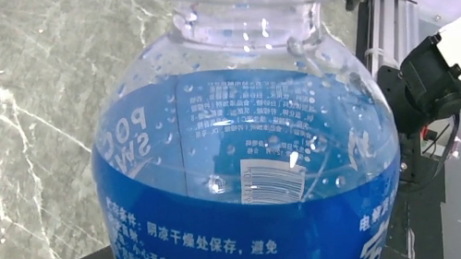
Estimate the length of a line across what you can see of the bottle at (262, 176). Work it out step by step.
Physical span ≈ 5.4 cm
Edges: (94, 176), (397, 176)
Apparent span = 397 - 94 = 303 px
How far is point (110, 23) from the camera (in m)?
0.491
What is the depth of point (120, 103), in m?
0.064
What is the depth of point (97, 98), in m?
0.442
